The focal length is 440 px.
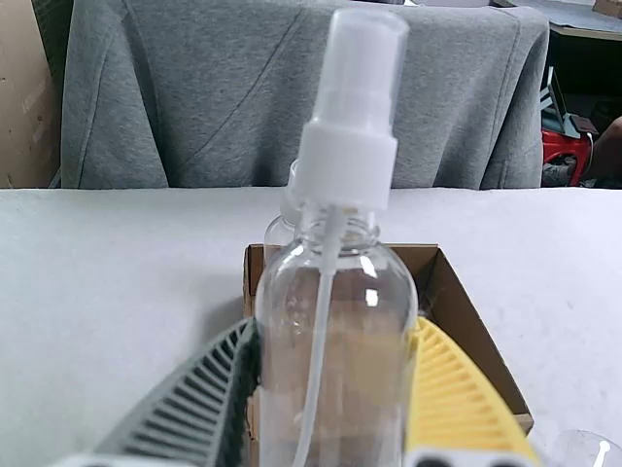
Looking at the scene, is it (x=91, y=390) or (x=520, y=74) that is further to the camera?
(x=520, y=74)

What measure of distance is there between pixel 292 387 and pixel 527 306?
1.093ft

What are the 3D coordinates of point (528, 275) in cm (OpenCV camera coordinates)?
(20.0, 3.4, 41.0)

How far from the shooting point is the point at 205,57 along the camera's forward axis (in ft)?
1.363

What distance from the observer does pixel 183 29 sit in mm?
401

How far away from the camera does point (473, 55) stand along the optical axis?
441mm

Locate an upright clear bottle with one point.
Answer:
(335, 360)

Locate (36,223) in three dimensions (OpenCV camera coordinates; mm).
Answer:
(-255, -15, 407)

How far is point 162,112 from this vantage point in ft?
1.501

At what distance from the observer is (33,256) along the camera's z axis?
14.68 inches

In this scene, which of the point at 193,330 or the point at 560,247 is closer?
the point at 193,330

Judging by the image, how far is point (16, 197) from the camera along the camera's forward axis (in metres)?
0.436

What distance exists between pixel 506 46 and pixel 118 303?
1.402ft

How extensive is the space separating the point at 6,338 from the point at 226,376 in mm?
294

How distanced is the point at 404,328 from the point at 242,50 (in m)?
0.377

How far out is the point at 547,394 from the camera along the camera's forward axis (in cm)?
31.7

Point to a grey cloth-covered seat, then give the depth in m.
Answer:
(292, 88), 0.448 m

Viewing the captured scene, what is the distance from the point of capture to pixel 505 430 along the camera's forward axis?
0.080 m

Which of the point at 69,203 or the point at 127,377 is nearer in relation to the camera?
the point at 127,377
